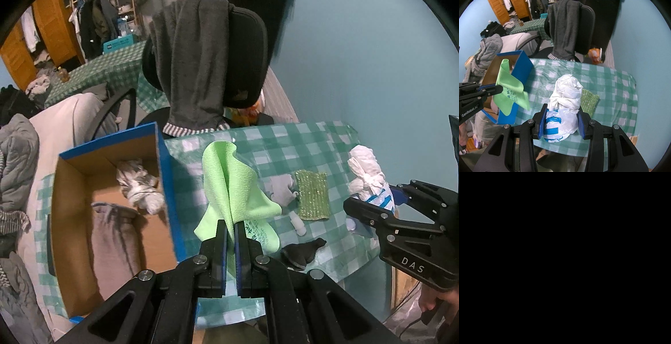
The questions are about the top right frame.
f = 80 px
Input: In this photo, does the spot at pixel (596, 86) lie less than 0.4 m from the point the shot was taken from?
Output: Yep
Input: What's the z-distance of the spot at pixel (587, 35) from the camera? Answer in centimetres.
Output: 39.9 cm
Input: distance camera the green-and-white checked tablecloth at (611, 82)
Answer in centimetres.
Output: 30.6 cm
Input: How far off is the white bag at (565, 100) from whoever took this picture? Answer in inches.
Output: 4.5 in
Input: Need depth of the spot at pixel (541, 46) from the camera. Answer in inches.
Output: 57.3 in
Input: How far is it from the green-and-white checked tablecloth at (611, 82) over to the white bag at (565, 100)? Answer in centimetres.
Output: 28.7 cm
